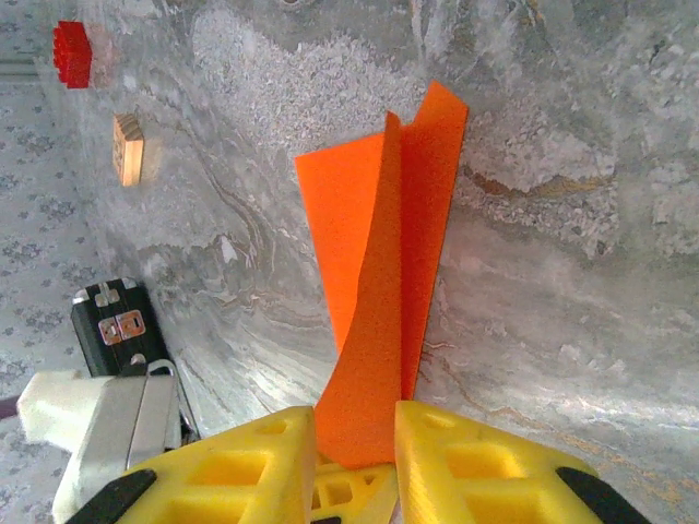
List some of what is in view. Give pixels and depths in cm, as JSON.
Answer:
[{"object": "desk", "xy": [568, 218], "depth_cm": 10.6}]

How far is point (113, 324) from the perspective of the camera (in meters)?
0.447

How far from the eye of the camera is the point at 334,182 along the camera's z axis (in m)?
0.169

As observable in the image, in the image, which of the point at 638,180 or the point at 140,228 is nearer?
the point at 638,180

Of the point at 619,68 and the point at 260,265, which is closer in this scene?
the point at 619,68

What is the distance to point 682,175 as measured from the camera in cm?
8.6

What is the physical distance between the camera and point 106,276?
68.2cm

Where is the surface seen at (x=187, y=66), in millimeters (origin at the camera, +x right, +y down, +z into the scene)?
(-97, -116, 250)

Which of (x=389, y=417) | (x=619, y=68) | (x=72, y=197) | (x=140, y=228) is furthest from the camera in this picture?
(x=72, y=197)

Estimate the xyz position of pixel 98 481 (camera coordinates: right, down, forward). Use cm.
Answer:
(-6.9, 6.0, 11.5)

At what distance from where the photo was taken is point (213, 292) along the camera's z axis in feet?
1.037

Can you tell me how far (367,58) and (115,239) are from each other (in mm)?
513

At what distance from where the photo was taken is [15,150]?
0.683m

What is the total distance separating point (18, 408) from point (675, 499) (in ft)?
0.646

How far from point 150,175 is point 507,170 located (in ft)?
1.080

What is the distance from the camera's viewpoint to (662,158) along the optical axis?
8.8cm

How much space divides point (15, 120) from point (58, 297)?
0.975ft

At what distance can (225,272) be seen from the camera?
28.8 centimetres
